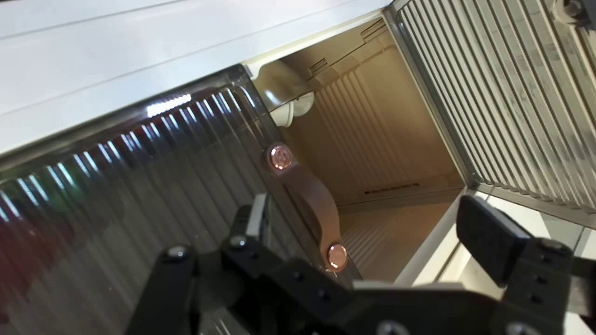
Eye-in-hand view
**Where along the depth axis is the spot at pixel 276,212, counting from the camera? No need to be exact.**
22 centimeters

**Find which of the closed door seen at 117,209 and the coppery handle seen at 322,204 lies farther from the camera.**
the coppery handle

**which one is more distant the spot at pixel 498,120 or the spot at pixel 35,68**
the spot at pixel 498,120

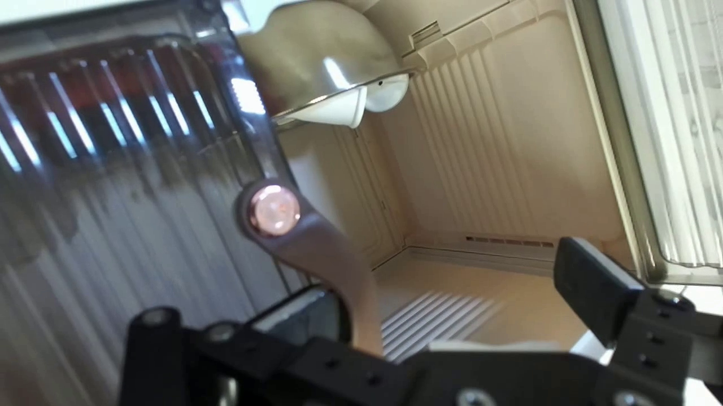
**Where along the depth axis is the brown strap handle seen at 332,262, counting from the camera? No need to be exact.**
13 centimeters

**Find which of the spot at pixel 405,175 and the spot at pixel 663,126 lies farther from the camera.**
the spot at pixel 405,175

**which one is more distant the spot at pixel 469,167 or the matching closed door seen at 142,236**
the spot at pixel 469,167

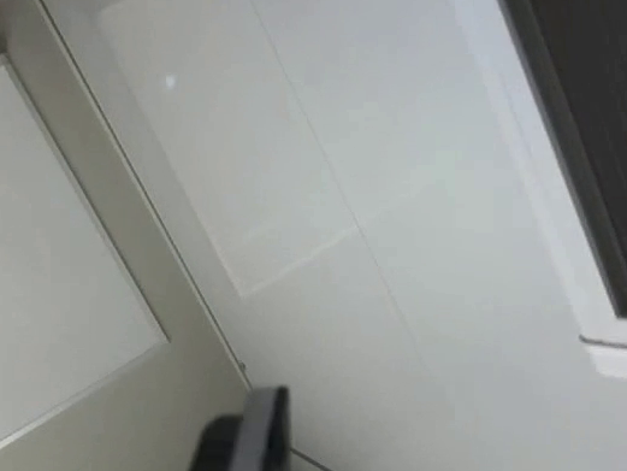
**Where along the depth axis is the spot at pixel 556,39, counting from the camera? No need to be exact.**
38 centimeters

**Find which of the spot at pixel 404,247 and the spot at pixel 39,407 lies farther from the camera.**
the spot at pixel 39,407

**which one is more distant the spot at pixel 568,100 or the spot at pixel 95,137**
the spot at pixel 95,137

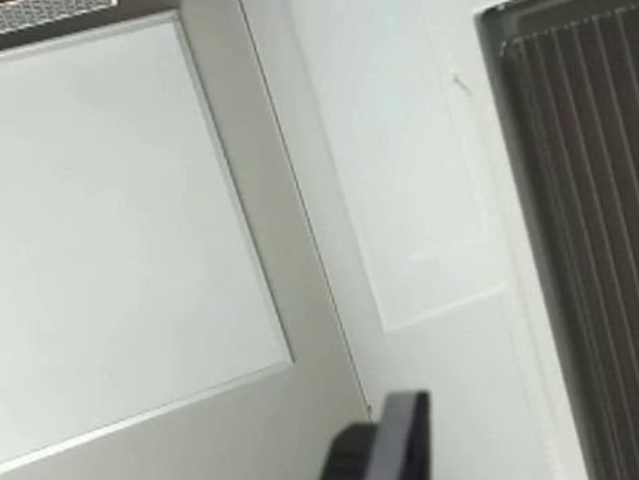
**Where along the depth axis is the spot at pixel 298,69, counting from the camera? No need to be exact.**
199 centimeters

